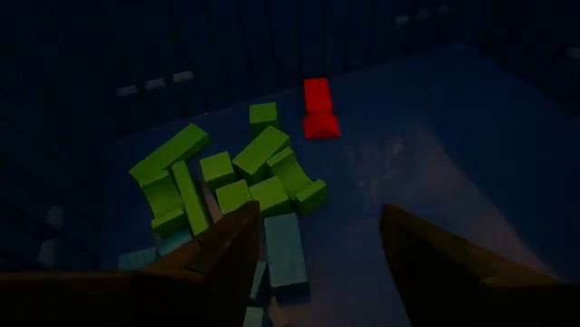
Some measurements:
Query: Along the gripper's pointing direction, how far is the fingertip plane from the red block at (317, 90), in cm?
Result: 28.3 cm from the fingertips.
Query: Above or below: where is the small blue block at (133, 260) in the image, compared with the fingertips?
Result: In the image, the small blue block at (133, 260) is below the fingertips.
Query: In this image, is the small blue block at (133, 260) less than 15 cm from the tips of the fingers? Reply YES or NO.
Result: NO
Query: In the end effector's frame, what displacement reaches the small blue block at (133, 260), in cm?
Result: It's 13.9 cm left, 10.5 cm down and 10.3 cm forward in the gripper's frame.
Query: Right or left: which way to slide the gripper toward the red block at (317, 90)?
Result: Right, judging by the image.
